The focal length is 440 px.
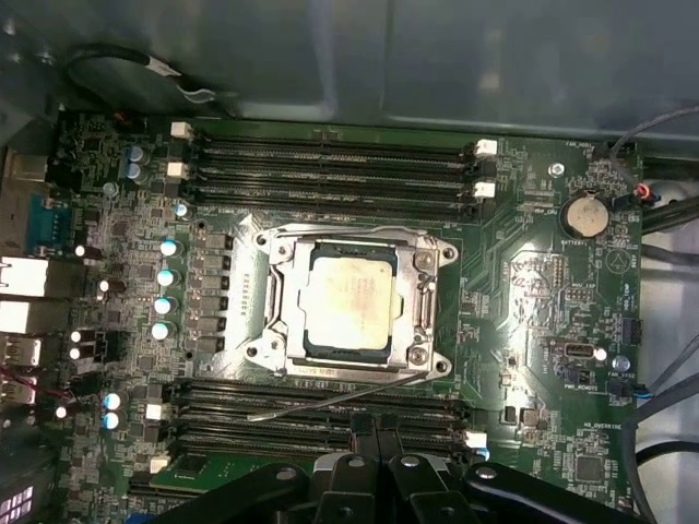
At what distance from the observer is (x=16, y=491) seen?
0.633 feet

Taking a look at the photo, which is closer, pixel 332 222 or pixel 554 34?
pixel 554 34

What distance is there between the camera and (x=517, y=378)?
21.2 centimetres

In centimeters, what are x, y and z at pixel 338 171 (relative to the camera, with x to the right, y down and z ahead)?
(-0.4, -4.8, 21.9)

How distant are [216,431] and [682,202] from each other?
265 mm

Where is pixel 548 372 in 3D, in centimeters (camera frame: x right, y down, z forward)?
(9.9, 5.2, 21.2)

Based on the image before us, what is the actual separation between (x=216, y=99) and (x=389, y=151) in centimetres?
8.9

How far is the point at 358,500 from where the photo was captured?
3.54 inches

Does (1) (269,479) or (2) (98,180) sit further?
(2) (98,180)

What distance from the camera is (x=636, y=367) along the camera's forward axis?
0.210 meters

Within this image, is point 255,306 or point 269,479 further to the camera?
point 255,306

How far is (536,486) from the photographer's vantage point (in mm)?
102

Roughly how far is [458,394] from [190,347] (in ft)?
0.442

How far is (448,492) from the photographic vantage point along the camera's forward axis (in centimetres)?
9.4

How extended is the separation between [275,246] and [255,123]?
6.6cm

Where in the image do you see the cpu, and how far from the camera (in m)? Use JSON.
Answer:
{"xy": [348, 300], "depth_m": 0.209}

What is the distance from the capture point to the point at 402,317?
0.208 metres

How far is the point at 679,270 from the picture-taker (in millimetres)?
228
